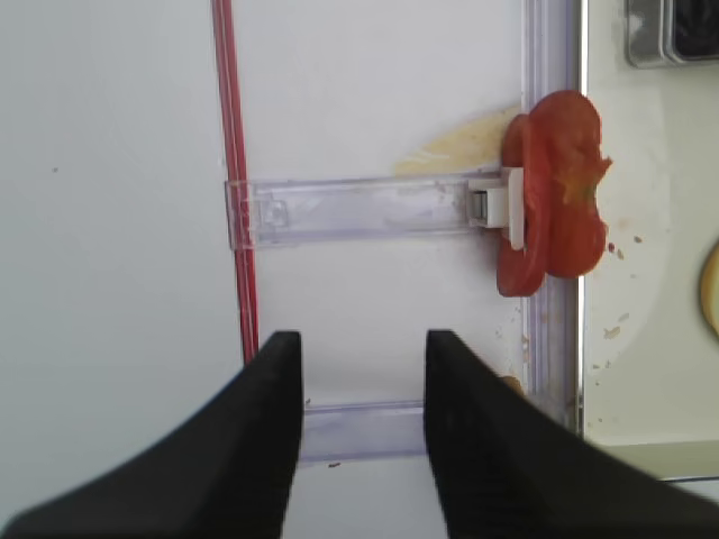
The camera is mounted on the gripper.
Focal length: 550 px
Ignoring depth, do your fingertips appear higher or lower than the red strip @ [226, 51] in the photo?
lower
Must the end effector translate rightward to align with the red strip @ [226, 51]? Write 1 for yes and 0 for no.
0
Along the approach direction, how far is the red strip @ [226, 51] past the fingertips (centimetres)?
21.3 centimetres
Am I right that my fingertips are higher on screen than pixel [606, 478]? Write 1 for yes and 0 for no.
1
